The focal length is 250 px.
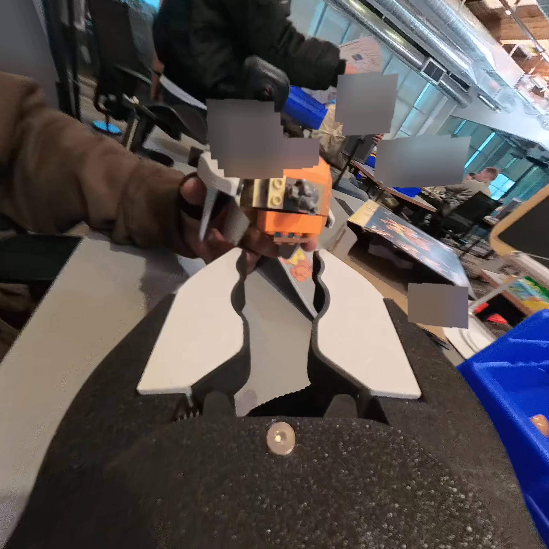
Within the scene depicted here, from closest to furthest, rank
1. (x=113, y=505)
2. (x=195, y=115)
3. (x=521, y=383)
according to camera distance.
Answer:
(x=113, y=505) → (x=521, y=383) → (x=195, y=115)

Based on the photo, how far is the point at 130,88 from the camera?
180.1 centimetres

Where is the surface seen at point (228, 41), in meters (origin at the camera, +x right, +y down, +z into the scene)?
(-0.118, -0.622, 0.639)

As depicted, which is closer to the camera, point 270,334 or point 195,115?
point 270,334

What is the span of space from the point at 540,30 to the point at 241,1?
599.1cm

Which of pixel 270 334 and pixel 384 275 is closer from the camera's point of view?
pixel 270 334

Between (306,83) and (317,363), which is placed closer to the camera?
(317,363)

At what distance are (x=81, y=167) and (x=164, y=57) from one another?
2.949 feet

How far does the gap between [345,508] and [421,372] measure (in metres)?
0.04

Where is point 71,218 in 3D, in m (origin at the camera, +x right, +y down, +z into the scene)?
(-0.235, -0.066, 0.293)

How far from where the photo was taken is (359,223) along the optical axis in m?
0.47

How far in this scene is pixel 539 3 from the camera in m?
2.19

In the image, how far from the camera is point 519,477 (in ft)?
0.45

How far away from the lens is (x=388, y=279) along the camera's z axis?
51.0 centimetres

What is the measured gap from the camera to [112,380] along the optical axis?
66 mm

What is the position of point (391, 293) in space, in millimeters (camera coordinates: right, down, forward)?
(231, 35, 469)

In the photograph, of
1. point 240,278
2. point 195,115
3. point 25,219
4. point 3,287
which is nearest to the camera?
point 240,278

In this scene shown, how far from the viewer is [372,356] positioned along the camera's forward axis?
0.07 m

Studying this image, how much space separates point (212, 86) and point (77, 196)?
84.8 cm

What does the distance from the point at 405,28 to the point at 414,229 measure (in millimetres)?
6187

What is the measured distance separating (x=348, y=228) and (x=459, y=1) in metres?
5.84

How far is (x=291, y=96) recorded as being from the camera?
1270mm

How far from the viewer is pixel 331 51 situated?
0.73m
